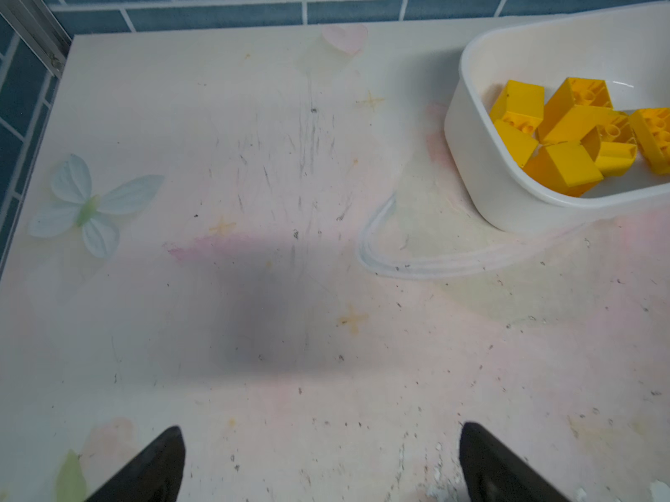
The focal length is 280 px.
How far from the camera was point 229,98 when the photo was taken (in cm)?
31.2

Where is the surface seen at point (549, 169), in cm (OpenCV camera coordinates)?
(18.0, -6.3, 25.3)

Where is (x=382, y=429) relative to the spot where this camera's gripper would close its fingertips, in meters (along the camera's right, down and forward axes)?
(0.039, 0.061, 0.105)

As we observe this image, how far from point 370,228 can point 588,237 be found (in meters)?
0.19

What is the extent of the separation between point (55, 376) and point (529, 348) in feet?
1.20

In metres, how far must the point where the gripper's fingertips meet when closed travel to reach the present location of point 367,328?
0.14

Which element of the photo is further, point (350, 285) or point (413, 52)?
point (413, 52)

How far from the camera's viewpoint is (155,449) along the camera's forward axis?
0.07 meters

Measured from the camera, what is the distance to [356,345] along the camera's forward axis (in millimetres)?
216

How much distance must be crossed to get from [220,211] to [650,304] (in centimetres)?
37.1

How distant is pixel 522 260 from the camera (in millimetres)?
249

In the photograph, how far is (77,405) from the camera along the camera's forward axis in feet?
0.63

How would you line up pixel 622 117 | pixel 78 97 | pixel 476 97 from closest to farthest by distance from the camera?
pixel 476 97
pixel 622 117
pixel 78 97

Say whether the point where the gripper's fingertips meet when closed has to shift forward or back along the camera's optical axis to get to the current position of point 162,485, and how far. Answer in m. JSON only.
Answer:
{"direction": "back", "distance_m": 0.018}

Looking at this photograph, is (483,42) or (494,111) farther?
(494,111)

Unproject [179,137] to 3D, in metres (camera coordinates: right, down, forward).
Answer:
(-0.160, -0.107, 0.290)

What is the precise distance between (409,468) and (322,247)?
0.17 m

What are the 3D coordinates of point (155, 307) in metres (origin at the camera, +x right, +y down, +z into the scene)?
(-0.147, 0.043, 0.222)

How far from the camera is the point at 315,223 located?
25.6 centimetres

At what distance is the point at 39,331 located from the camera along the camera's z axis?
0.21 m

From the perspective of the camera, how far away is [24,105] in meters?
0.33

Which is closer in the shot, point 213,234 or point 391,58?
point 213,234

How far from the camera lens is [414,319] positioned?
226 millimetres

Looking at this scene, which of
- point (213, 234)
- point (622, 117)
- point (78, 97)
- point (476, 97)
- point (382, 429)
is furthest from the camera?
point (78, 97)

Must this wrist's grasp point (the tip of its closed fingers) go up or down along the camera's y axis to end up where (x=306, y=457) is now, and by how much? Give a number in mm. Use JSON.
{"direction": "down", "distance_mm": 76}

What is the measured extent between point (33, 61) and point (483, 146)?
509 mm

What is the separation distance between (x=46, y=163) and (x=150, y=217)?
13.0 centimetres
